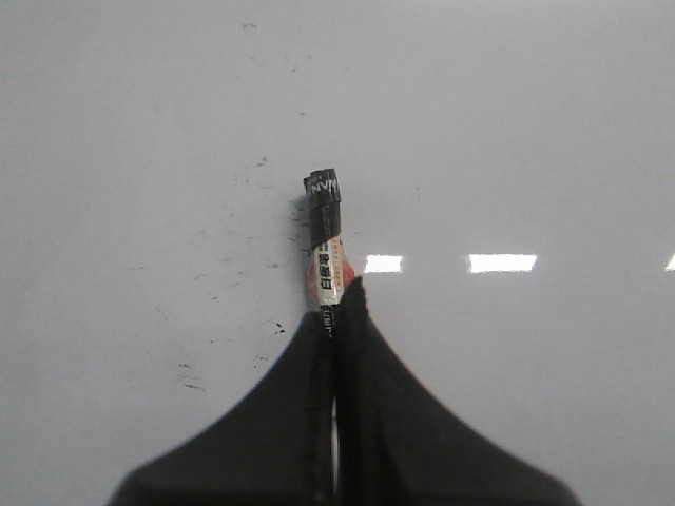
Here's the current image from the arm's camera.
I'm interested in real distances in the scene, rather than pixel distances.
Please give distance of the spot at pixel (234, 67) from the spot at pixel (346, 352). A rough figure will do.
Around 29 centimeters, point to point.
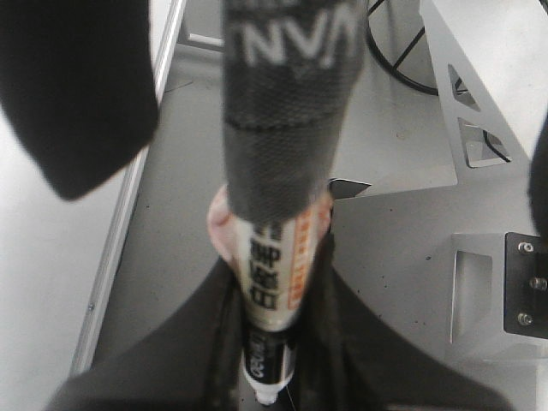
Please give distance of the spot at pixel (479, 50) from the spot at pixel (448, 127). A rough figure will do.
Around 11 centimeters, point to point.
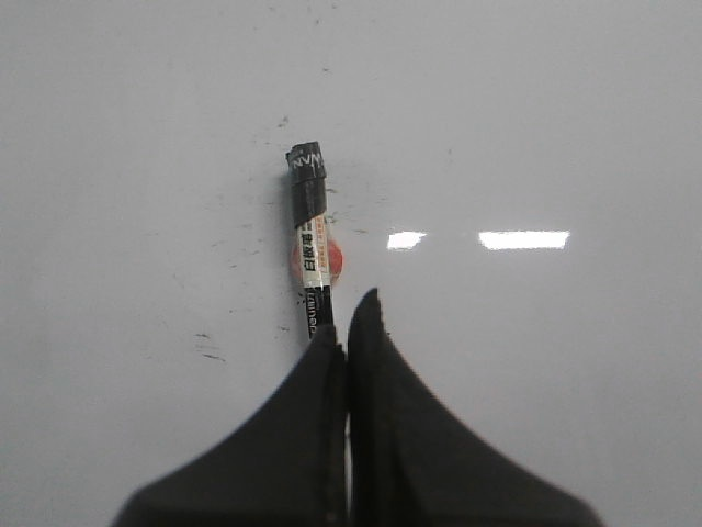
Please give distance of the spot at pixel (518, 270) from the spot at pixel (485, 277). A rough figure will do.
Around 2 centimeters, point to point.
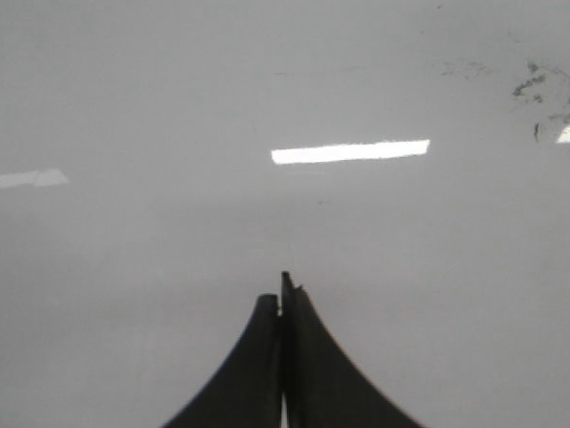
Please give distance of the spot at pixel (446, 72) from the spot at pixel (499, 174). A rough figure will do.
Around 9 centimeters, point to point.
